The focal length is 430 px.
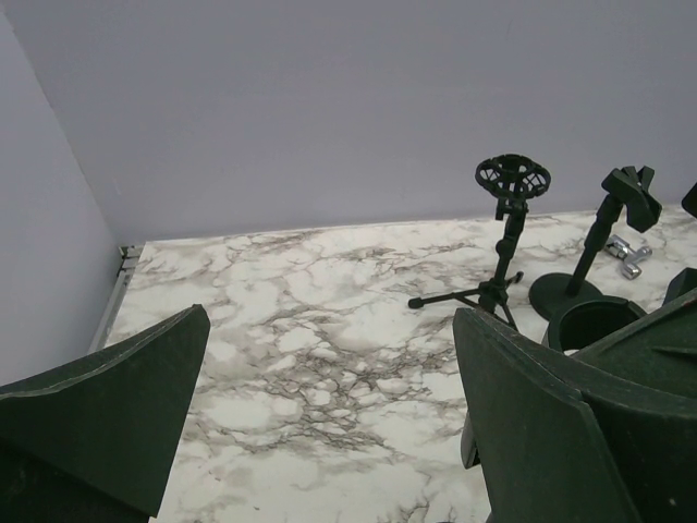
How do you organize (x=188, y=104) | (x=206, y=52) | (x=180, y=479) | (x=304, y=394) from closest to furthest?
(x=180, y=479) → (x=304, y=394) → (x=206, y=52) → (x=188, y=104)

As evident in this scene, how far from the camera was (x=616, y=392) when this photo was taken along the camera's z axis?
75mm

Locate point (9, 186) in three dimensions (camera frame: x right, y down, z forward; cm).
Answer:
(-40.4, -9.4, 49.8)

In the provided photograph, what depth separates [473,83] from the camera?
0.651 meters

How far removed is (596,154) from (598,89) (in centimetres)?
12.1

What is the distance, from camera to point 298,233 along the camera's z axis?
769 millimetres

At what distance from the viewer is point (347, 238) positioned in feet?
2.497

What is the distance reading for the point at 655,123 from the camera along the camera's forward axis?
0.729m

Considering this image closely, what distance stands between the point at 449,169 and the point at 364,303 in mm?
290

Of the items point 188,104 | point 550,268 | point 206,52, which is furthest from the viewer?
point 550,268

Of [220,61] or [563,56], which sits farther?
[563,56]

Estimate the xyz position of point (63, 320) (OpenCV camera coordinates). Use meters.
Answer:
(-0.389, 0.073, 0.571)

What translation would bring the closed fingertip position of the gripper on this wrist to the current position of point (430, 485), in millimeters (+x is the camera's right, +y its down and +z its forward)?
(90, 211, 296)

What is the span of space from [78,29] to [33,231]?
0.885ft

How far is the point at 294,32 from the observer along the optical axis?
580mm

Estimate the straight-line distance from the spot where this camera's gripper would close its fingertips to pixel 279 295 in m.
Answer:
0.516

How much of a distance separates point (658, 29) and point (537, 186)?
1.130 ft

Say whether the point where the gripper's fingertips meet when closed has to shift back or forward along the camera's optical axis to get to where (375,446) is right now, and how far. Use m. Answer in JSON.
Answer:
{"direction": "forward", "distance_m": 0.328}

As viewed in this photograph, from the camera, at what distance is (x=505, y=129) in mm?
705

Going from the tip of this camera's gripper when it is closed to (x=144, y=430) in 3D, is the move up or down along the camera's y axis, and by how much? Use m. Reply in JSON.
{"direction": "down", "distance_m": 0.021}

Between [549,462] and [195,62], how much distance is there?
657mm

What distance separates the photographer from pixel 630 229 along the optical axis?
78.2cm

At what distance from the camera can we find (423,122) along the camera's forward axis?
684 mm

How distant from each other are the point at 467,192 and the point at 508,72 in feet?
0.691

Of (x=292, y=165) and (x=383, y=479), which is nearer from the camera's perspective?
(x=383, y=479)

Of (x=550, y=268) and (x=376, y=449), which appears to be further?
(x=550, y=268)

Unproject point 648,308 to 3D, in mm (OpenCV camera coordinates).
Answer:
(446, 63, 633)
